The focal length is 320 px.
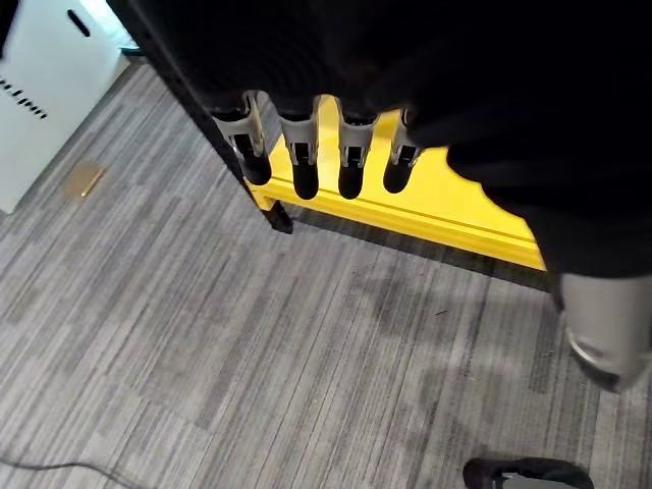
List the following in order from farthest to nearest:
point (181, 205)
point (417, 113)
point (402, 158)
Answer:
1. point (181, 205)
2. point (402, 158)
3. point (417, 113)

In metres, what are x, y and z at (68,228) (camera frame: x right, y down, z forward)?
(-0.744, -0.100, 0.887)

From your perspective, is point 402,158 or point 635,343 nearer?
point 635,343

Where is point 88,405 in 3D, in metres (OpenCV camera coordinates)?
(-0.541, 0.312, 0.696)

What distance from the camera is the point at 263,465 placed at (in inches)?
23.47

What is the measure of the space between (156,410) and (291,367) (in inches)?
11.91

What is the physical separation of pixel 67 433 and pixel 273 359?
18.84 inches

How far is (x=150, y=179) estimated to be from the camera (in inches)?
35.81

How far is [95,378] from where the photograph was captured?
2.351 feet

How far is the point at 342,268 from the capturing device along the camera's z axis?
718mm

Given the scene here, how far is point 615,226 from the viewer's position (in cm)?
6.1

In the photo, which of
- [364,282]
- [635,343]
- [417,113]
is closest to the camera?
[417,113]

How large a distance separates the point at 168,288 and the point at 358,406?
0.524m

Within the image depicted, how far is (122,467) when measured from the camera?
637mm

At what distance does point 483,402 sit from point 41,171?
1.328m

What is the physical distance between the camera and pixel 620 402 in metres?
0.527

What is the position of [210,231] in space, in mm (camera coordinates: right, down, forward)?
(-317, -83, 814)

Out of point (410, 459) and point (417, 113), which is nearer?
point (417, 113)

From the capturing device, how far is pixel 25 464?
0.670m

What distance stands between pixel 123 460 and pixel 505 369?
770mm

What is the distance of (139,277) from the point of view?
2.615 feet

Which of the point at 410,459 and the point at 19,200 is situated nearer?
the point at 410,459

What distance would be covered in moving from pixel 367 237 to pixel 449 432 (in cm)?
41.8
